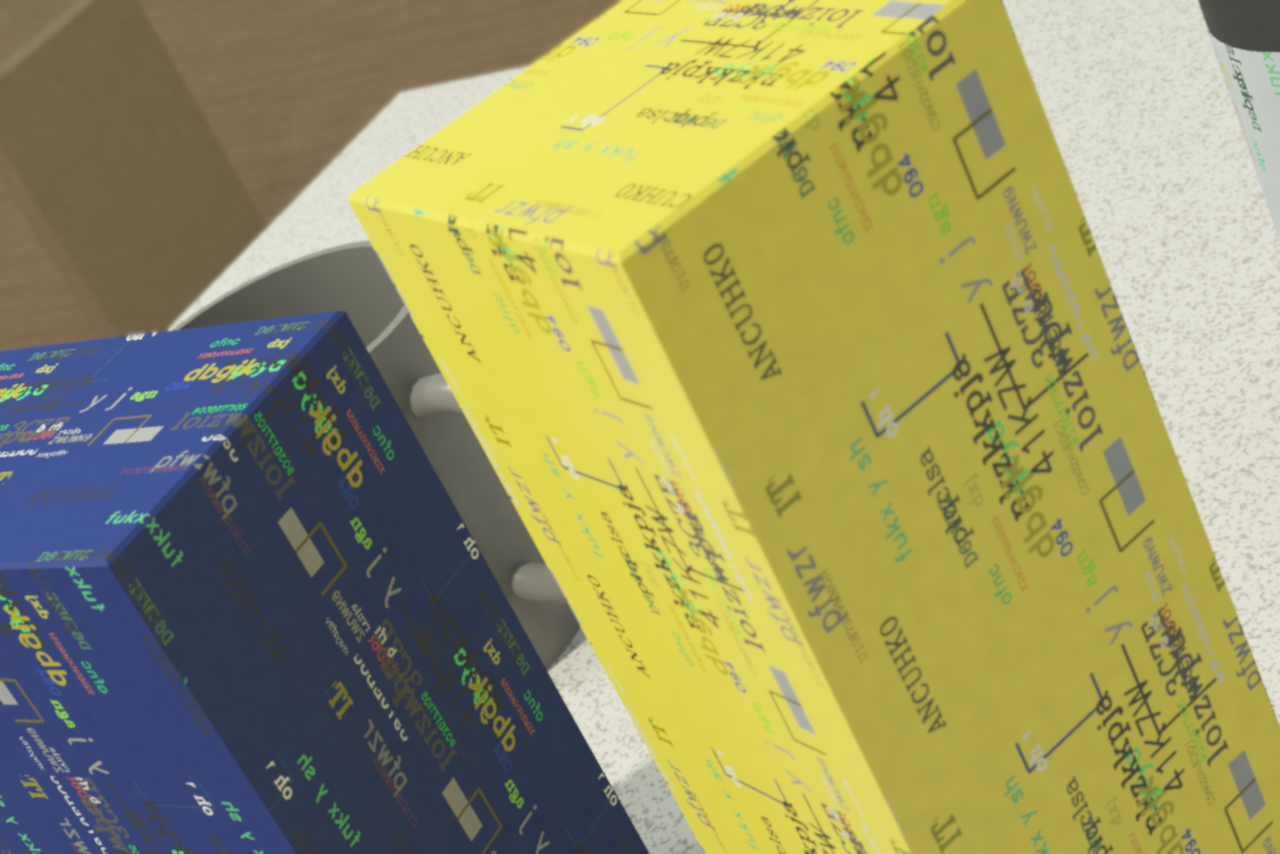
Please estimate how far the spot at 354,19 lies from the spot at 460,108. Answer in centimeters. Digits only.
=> 316.3
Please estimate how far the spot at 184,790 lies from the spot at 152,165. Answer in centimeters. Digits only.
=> 279.7
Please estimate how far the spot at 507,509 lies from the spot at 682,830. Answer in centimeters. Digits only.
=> 10.4
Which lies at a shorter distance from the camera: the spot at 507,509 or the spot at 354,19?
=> spot at 507,509
